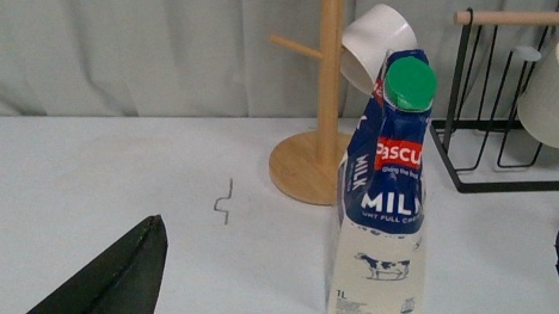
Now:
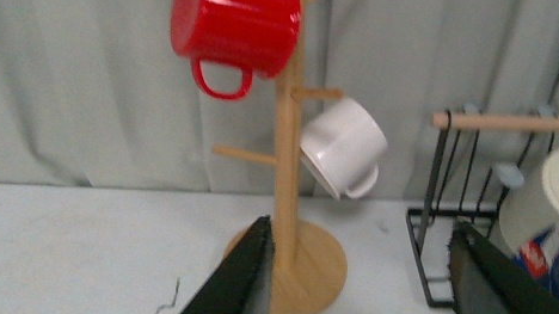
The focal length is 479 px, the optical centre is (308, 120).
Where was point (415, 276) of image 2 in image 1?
[442, 170]
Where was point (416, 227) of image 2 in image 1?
[441, 133]
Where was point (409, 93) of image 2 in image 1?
[431, 4]
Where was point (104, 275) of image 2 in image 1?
[164, 179]
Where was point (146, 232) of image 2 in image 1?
[195, 147]
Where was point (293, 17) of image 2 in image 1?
out of view
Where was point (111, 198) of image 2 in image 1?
[159, 124]
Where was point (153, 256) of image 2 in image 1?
[205, 164]
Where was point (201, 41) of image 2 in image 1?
out of view
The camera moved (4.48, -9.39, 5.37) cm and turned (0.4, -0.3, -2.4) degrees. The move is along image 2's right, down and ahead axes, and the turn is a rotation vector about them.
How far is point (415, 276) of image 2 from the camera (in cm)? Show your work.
Match in image 1: (442, 170)
Lens distortion: small
Corrected for the turn = (442, 170) rotated by (-0.4, 0.3, 2.4) degrees = (443, 179)
Disparity in y = 179 - 276 = -97 px
Pixels from centre = 179 - 120 = 59 px
Depth = (focal length * move down - pixels from centre * move ahead) / disparity = (479 * (-9.39) - 59 * 5.37) / (-97) = (-4497.81 - 316.83) / (-97) = -4814.64 / (-97) = 49.6 cm
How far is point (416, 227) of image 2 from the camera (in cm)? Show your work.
Match in image 1: (441, 133)
Lens distortion: small
Corrected for the turn = (441, 133) rotated by (-0.4, 0.3, 2.4) degrees = (443, 142)
Disparity in y = 142 - 227 = -85 px
Pixels from centre = 142 - 120 = 22 px
Depth = (focal length * move down - pixels from centre * move ahead) / disparity = (479 * (-9.39) - 22 * 5.37) / (-85) = (-4497.81 - 118.14) / (-85) = -4615.95 / (-85) = 54.3 cm
